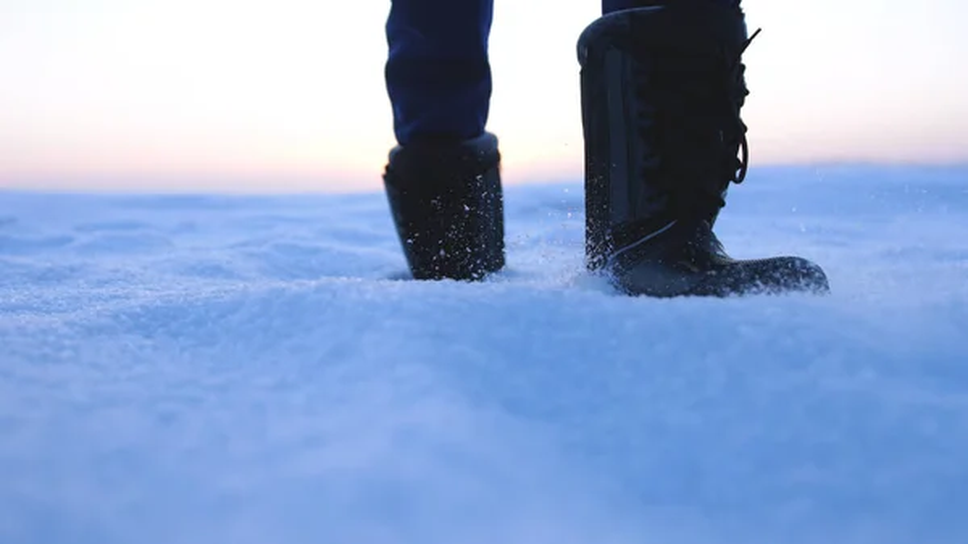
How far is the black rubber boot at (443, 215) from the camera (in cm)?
148.5
